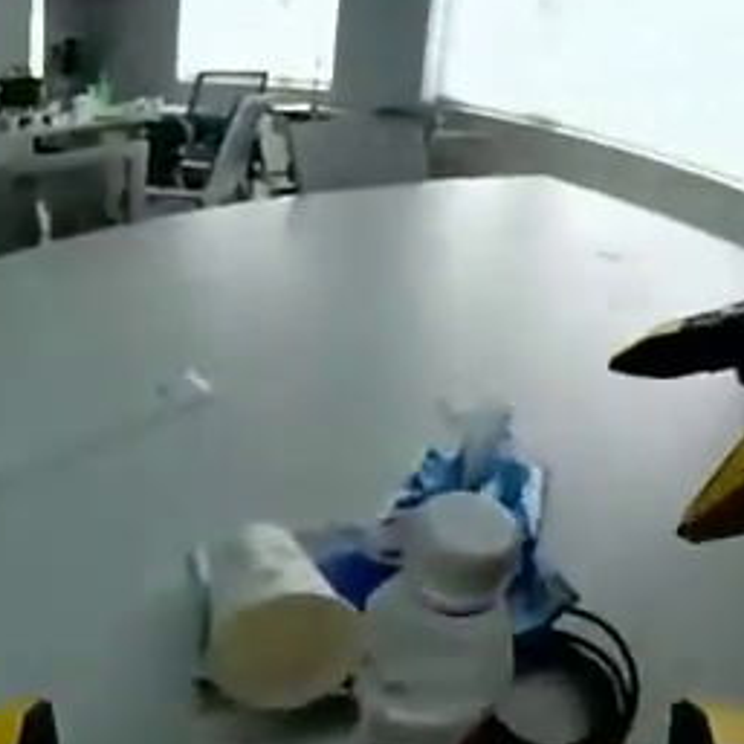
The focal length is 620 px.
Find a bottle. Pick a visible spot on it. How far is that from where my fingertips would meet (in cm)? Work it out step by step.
Where the fingertips would meet: pixel (394, 649), depth ≈ 12.4 cm
Bottle: pixel (438, 626), depth ≈ 20.8 cm
Ahead = object depth - fingertip depth = 20.8 - 12.4 = 8.4 cm
Right of the fingertips ≈ 1.4 cm
Down from the fingertips ≈ 2.5 cm
Total distance = sqrt(ahead^2 + right^2 + down^2) = sqrt(8.4^2 + 1.4^2 + 2.5^2) = 8.9 cm
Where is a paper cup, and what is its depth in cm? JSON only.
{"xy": [285, 632], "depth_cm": 28.4}
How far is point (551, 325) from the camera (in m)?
0.801
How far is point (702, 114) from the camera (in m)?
1.974
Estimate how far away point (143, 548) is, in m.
0.404
